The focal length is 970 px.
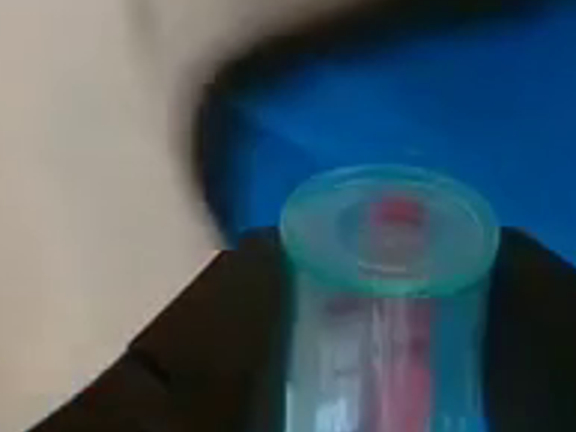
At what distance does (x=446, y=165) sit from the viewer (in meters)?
0.205

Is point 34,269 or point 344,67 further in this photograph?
point 34,269

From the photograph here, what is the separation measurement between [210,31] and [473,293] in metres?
0.167

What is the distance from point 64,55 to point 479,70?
0.373 feet

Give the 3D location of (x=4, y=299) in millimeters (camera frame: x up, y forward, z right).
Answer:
(-24, 292, -85)

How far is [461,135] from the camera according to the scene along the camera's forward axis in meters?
0.202

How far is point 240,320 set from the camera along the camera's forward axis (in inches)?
3.22

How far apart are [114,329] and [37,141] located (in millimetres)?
65

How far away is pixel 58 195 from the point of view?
0.899ft

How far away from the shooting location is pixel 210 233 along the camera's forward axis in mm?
280

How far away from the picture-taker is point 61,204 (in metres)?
0.275

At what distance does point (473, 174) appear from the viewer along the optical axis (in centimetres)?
20.5

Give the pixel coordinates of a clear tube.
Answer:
(374, 364)

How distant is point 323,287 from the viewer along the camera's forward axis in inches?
3.74

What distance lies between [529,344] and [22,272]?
8.88 inches

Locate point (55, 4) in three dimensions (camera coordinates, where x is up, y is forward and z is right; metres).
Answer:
(0.055, 0.245, -0.060)
